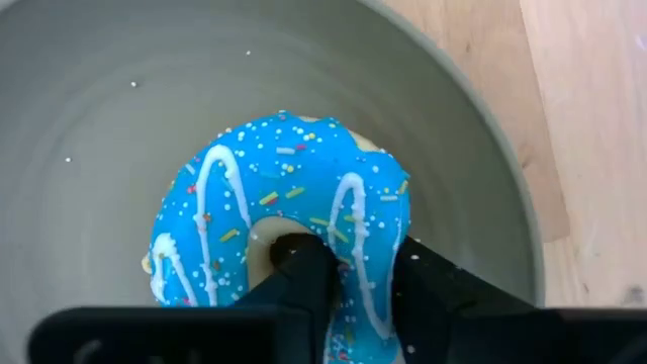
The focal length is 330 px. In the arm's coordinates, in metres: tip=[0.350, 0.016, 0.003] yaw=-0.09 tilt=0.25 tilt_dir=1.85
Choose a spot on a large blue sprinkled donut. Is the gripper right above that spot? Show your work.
Large blue sprinkled donut: pixel (283, 192)
Spot straight below the gripper: (356, 239)
Error right in the picture: about -0.019 m
Error up in the picture: about 0.019 m
Picture right, in the arm's axes = (cos(yaw), sin(yaw)) = (cos(-0.09), sin(-0.09)) = (0.996, -0.090)
Picture up, in the arm's axes = (-sin(yaw), cos(yaw)) = (0.090, 0.996)
Move = error right * picture right + error up * picture up = -0.019 * (0.996, -0.090) + 0.019 * (0.090, 0.996) = (-0.017, 0.021) m
Target = tip + move = (0.350, 0.016) + (-0.017, 0.021) = (0.333, 0.037) m
Distance to move = sqrt((-0.017)^2 + 0.021^2) = 0.027 m
Lined up (within 0.02 m)? 0.027 >= 0.02, so no
